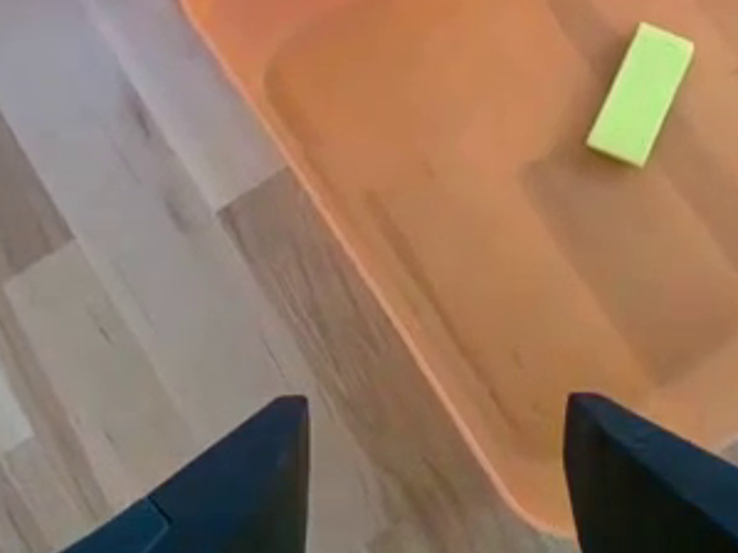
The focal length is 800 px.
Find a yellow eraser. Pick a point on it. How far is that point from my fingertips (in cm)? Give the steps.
Where the fingertips would meet: pixel (449, 427), depth ≈ 10.9 cm
Yellow eraser: pixel (640, 92), depth ≈ 26.3 cm
Ahead = object depth - fingertip depth = 26.3 - 10.9 = 15.4 cm
Right of the fingertips ≈ 7.8 cm
Down from the fingertips ≈ -8.4 cm
Straight-line distance = sqrt(ahead^2 + right^2 + down^2) = sqrt(15.4^2 + 7.8^2 + (-8.4)^2) = 19.2 cm
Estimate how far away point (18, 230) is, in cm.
27.0
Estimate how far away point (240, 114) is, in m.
0.274
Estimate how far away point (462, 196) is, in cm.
26.8
